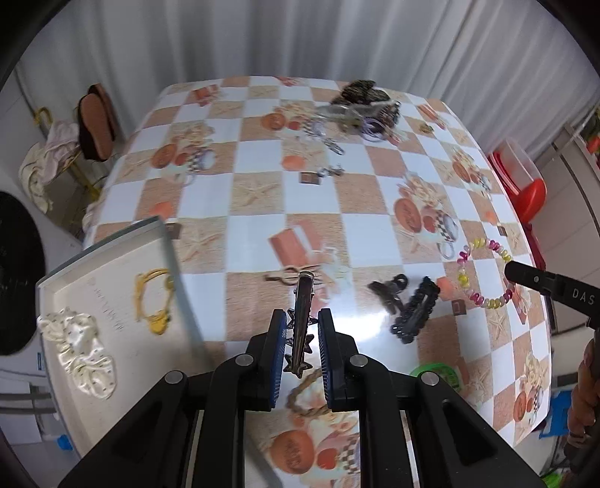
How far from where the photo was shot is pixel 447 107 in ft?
1.492

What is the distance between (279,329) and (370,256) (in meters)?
0.177

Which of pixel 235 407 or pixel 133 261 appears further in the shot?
pixel 133 261

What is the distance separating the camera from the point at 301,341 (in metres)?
0.123

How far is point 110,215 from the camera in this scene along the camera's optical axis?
0.222 m

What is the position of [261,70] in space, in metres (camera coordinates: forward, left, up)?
(0.541, 0.128, 0.582)

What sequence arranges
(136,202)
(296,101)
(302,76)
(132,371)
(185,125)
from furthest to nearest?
(302,76) > (296,101) > (185,125) > (136,202) > (132,371)

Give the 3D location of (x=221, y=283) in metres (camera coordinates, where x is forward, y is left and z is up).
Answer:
(0.216, 0.079, -0.026)

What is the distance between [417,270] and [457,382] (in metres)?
0.147

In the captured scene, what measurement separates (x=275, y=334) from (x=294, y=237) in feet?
0.534

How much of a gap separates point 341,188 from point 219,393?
0.268 m

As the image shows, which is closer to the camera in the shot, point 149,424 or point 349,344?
point 149,424

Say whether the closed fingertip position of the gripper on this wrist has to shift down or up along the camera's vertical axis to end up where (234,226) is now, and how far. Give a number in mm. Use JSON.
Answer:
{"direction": "up", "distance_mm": 67}

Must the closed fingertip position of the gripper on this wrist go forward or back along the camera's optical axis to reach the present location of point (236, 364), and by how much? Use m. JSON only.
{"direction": "back", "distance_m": 0.059}

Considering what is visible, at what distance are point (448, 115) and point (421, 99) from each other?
8.4 centimetres

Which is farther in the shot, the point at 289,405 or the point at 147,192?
the point at 147,192

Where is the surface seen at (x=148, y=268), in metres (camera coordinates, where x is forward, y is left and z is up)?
(0.204, 0.161, -0.013)

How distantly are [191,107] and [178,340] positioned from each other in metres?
0.393

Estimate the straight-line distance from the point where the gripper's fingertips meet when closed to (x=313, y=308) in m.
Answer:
0.089

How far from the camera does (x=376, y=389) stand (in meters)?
0.060

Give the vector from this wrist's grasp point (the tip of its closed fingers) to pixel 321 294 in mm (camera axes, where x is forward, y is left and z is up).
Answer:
(93, -19, -3)

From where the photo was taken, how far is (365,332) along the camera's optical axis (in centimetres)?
21.4

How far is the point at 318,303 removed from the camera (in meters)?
0.220

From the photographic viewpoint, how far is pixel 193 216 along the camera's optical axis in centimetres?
24.0

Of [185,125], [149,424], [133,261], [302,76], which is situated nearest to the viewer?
[149,424]

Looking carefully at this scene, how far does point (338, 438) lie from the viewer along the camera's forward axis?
168 mm

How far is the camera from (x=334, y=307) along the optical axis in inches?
8.69
